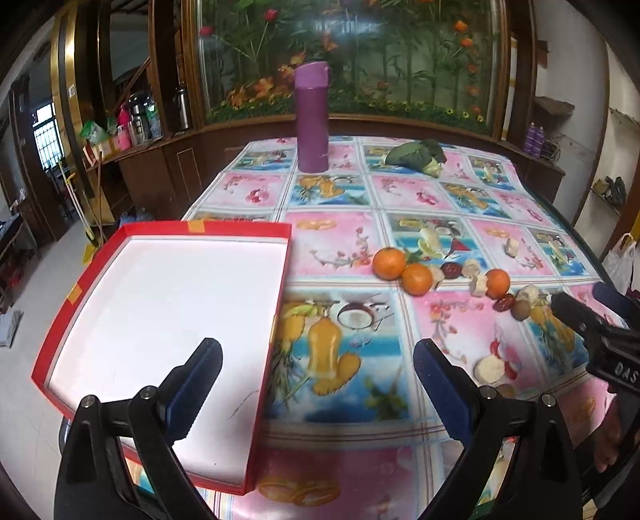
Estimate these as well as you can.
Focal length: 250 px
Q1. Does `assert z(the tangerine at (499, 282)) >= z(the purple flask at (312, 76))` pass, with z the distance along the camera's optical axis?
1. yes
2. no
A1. 2

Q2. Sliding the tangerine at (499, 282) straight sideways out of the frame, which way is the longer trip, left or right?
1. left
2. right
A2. 1

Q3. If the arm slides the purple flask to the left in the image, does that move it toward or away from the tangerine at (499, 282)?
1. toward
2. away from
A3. 2

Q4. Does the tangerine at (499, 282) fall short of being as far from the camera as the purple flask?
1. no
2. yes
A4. 2

